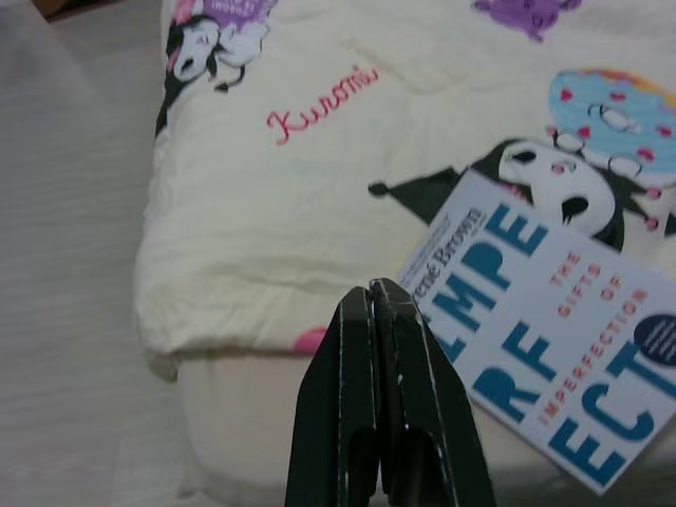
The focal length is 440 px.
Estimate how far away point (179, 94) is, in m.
0.51
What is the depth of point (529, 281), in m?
0.31
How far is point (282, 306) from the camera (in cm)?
34.9
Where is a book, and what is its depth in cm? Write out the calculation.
Position in the image: (555, 330)
Edges: (483, 407), (605, 245)
Size in pixels = sqrt((605 - 483)^2 + (407 - 245)^2) = 203 px
True size: about 13.9 cm
Distance = focal length * true size / size in pixels = 440 * 13.9 / 203 = 30.1 cm
